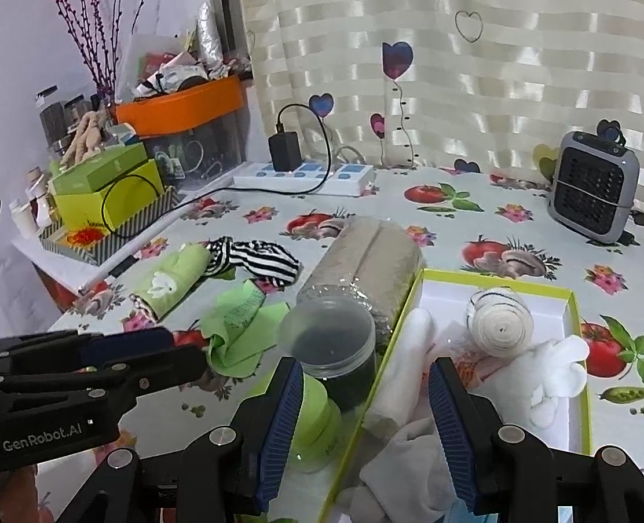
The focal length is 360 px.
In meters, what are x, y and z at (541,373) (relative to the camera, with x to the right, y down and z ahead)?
(0.142, 0.073, 0.192)

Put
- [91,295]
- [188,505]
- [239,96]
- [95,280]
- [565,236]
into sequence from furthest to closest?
1. [239,96]
2. [95,280]
3. [91,295]
4. [565,236]
5. [188,505]

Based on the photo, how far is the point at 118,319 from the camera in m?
0.395

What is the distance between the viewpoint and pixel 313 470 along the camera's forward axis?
0.209 meters

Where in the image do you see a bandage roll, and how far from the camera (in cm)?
[501,324], 21.0 cm

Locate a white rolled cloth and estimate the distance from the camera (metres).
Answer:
(399, 380), 0.214 metres

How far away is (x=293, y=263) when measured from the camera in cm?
39.2

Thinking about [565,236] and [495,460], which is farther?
[565,236]

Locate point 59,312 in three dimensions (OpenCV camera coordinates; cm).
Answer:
(-94.8, 16.5, 101.0)

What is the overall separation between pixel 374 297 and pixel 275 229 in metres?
0.267

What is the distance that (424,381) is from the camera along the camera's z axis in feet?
0.804

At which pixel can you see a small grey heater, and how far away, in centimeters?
(593, 194), 34.7 centimeters

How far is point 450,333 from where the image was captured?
29.5 centimetres

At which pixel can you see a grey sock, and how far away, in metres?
(410,479), 0.155 metres

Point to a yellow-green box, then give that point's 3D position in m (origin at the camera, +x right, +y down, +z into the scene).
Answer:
(586, 415), at (0.174, 0.103, 0.173)

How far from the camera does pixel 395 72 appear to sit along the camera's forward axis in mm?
518

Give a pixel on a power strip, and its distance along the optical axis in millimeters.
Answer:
(308, 175), 596 millimeters

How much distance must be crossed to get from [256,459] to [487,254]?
0.378 meters

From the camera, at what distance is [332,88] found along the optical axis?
0.599 m

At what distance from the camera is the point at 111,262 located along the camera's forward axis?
530 mm

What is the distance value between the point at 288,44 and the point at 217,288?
464 millimetres

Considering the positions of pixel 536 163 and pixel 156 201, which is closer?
pixel 536 163

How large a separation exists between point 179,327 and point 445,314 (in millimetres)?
277
